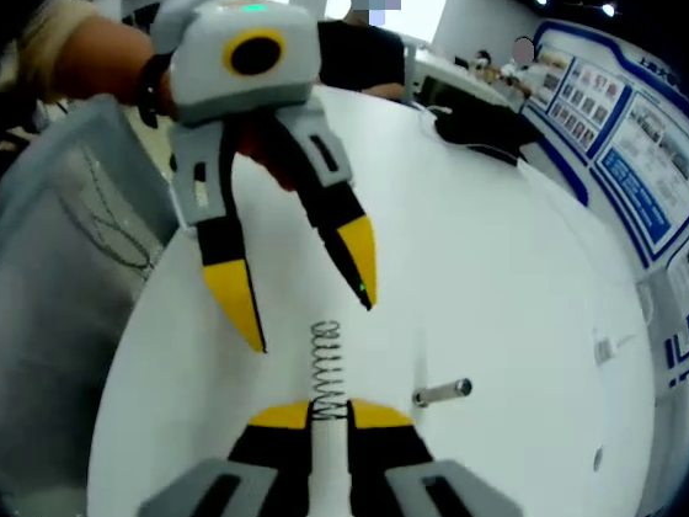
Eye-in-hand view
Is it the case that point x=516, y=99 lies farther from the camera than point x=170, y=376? Yep
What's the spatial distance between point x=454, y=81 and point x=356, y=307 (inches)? 76.6 in
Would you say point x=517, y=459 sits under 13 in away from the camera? Yep
